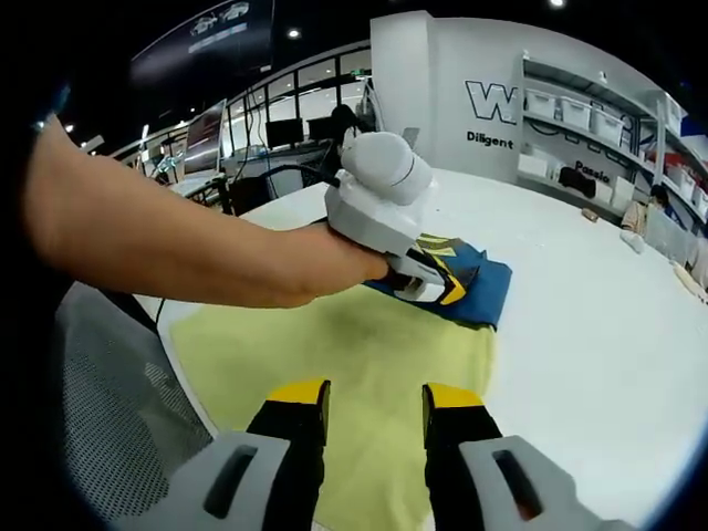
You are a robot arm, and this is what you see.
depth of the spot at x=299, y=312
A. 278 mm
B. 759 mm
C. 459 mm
A
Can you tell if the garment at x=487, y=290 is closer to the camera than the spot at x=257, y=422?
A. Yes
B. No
B
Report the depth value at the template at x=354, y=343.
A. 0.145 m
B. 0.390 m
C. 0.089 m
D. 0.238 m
D
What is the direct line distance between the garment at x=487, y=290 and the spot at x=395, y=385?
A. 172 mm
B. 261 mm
A
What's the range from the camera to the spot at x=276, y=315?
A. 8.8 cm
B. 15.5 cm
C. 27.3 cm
C
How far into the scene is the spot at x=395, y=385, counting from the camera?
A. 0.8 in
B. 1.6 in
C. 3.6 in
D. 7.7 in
D
